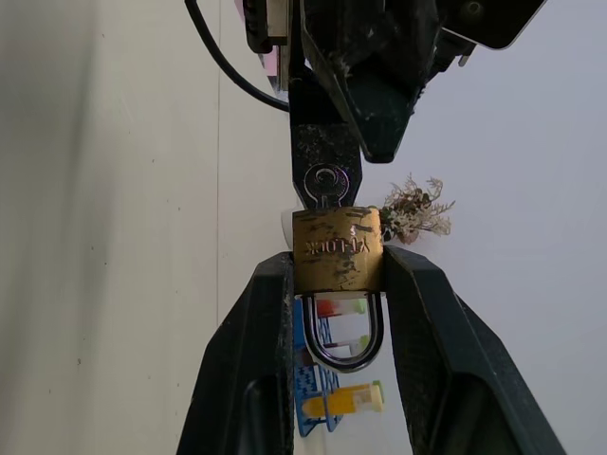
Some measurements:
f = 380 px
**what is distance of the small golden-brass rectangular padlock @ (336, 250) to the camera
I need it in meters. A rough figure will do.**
I'd estimate 0.10 m.

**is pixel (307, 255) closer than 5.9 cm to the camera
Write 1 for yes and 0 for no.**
0

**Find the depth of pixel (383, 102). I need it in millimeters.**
92 mm from the camera.

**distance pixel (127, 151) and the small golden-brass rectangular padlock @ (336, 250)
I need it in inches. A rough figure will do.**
Just about 9 in.

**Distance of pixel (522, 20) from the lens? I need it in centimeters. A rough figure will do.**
Its depth is about 12 cm.

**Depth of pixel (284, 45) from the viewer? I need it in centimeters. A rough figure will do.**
Its depth is about 13 cm.

